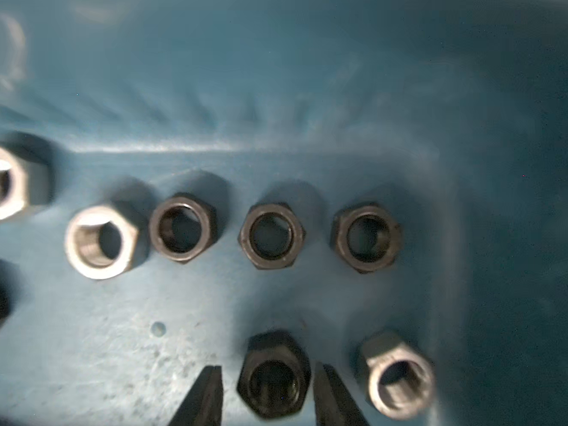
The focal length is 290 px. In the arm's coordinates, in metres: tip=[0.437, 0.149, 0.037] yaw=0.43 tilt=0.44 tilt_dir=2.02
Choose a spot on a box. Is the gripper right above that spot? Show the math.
Box: pixel (538, 156)
Going straight down, the gripper lands at: (271, 365)
Offset right in the image ~ 0.062 m
Offset up in the image ~ 0.064 m
Image right, in the arm's axes = (cos(yaw), sin(yaw)) = (cos(0.43), sin(0.43)) = (0.909, 0.417)
Image up, in the arm's axes = (-sin(yaw), cos(yaw)) = (-0.417, 0.909)
Move = offset right * image right + offset up * image up = 0.062 * (0.909, 0.417) + 0.064 * (-0.417, 0.909) = (0.030, 0.084) m
Target = tip + move = (0.437, 0.149) + (0.030, 0.084) = (0.467, 0.233) m
Length of the move = sqrt(0.030**2 + 0.084**2) = 0.089 m
Lined up (within 0.02 m)? 0.089 >= 0.02, so no
